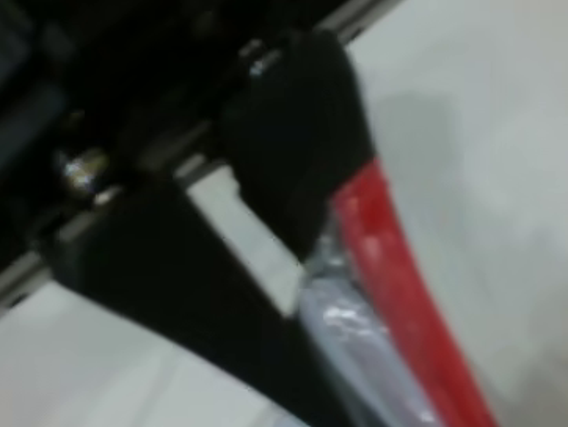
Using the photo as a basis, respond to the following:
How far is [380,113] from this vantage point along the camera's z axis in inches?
13.78

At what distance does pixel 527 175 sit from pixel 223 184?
0.423 feet

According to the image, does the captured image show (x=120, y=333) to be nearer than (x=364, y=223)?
No

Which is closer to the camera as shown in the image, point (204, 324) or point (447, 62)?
point (204, 324)

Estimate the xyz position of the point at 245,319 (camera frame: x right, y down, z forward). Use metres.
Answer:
(-0.006, 0.017, 0.152)

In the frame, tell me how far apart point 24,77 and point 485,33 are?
0.23 metres

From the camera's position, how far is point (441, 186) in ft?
1.03

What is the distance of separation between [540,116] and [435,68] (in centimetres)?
5.4

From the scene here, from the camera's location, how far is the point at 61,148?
0.15 metres

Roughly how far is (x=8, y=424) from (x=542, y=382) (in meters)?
0.22

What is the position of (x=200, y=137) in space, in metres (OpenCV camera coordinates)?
(-0.014, -0.012, 0.156)

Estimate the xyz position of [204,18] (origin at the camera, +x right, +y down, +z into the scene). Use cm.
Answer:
(-1.2, -2.9, 14.4)

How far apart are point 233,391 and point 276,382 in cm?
16.7

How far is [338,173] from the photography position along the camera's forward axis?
0.15 m

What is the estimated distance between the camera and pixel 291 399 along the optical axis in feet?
0.51

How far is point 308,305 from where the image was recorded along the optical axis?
0.15 metres

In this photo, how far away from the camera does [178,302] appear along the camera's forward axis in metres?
0.15

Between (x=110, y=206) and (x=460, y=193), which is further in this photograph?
(x=460, y=193)

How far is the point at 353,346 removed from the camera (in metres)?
0.15

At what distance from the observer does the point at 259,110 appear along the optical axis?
151mm
